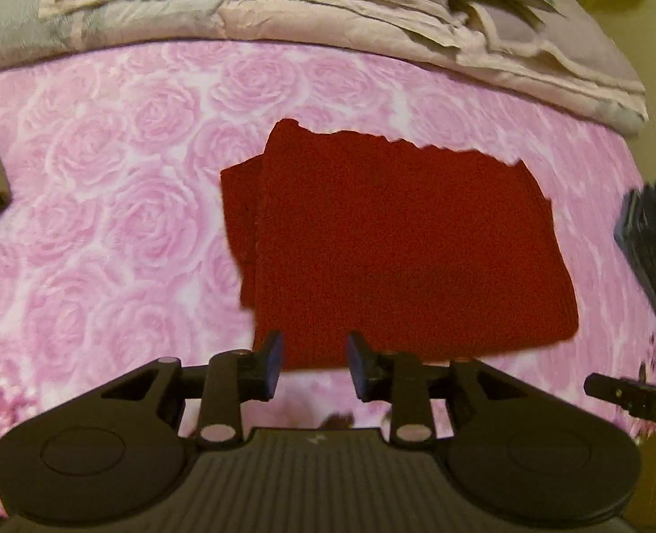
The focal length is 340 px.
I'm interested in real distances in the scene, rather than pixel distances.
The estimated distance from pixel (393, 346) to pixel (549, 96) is 71.0 centimetres.
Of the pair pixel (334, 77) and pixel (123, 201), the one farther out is pixel (334, 77).
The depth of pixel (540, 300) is 37.9 centimetres.
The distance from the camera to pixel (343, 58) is 51.5 centimetres.
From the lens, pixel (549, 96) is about 59.1 centimetres away.
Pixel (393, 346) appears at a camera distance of 32.5 centimetres.
